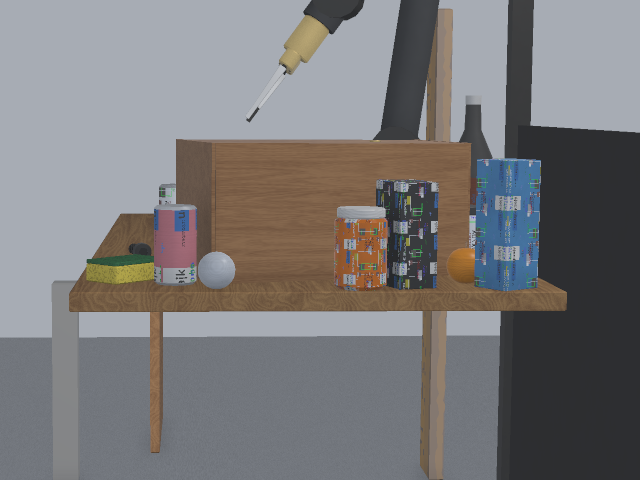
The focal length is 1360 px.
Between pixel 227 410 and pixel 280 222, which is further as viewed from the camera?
pixel 227 410

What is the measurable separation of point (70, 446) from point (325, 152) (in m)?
2.286

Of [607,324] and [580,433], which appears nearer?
[607,324]

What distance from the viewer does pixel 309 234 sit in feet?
7.105

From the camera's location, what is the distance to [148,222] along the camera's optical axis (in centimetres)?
320.0

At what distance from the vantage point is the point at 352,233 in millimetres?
2045

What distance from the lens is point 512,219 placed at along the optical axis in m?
2.068

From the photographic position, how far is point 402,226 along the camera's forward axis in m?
2.067

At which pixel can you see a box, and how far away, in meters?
(410, 231), 2.073 meters

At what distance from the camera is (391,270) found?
2.099 metres

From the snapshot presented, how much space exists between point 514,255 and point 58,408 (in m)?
2.400

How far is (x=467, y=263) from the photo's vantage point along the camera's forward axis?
2128 millimetres

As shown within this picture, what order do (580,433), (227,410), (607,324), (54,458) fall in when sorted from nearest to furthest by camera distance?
1. (607,324)
2. (580,433)
3. (54,458)
4. (227,410)

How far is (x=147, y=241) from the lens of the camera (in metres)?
2.760

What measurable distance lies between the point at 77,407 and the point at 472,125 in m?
2.072

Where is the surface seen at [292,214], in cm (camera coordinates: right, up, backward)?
(-4.4, 4.0, -215.2)

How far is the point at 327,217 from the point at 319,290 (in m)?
0.162

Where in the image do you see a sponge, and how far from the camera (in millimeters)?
(120, 269), 2098 millimeters

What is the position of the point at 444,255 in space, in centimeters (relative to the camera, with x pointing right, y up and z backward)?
(20.7, -2.6, -225.7)
